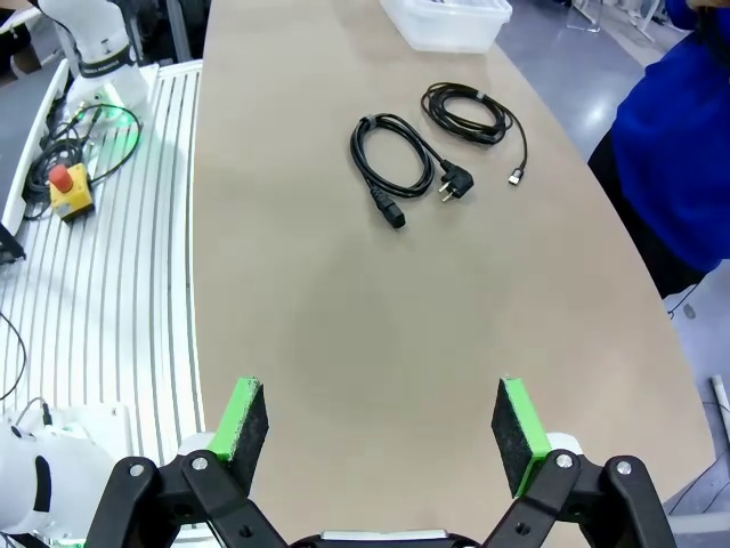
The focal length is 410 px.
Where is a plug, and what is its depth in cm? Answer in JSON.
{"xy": [457, 179], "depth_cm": 49.5}
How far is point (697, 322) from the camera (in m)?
1.525
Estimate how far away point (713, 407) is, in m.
1.326
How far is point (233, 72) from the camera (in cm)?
61.8
